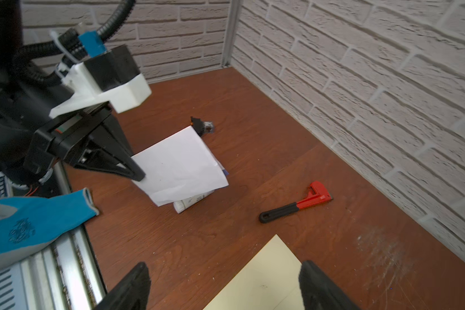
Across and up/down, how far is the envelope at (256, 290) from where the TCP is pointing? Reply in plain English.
65 mm right and 276 mm down.
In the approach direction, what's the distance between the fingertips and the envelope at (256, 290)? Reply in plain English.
The envelope at (256, 290) is 157 mm ahead.
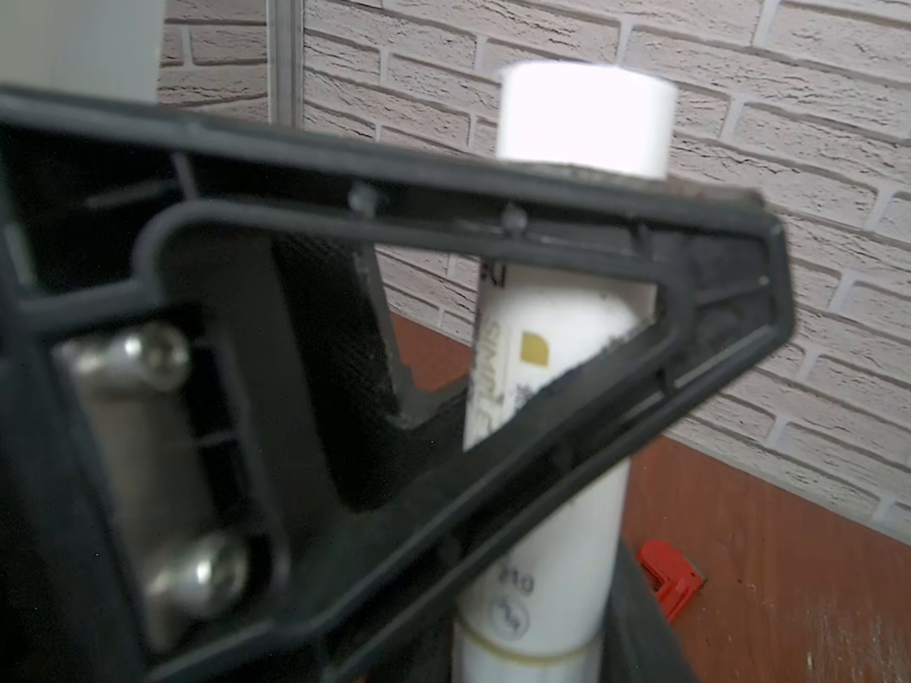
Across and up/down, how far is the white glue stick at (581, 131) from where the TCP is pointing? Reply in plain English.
8 mm right and 74 mm up.
